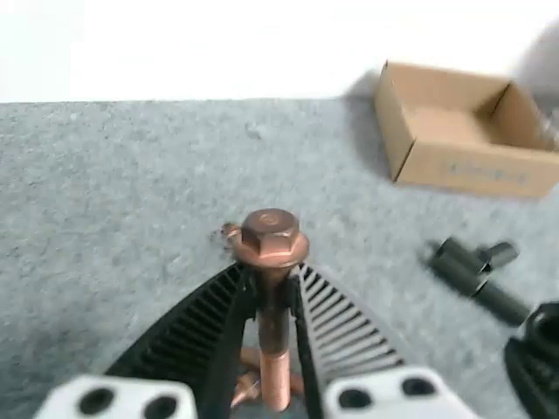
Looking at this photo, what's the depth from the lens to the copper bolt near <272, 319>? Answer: Approx. 12.4 cm
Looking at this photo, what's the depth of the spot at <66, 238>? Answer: Approx. 29.4 cm
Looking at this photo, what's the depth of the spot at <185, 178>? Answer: Approx. 36.1 cm
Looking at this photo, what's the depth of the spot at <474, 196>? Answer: Approx. 38.5 cm
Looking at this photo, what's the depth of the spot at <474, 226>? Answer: Approx. 35.5 cm
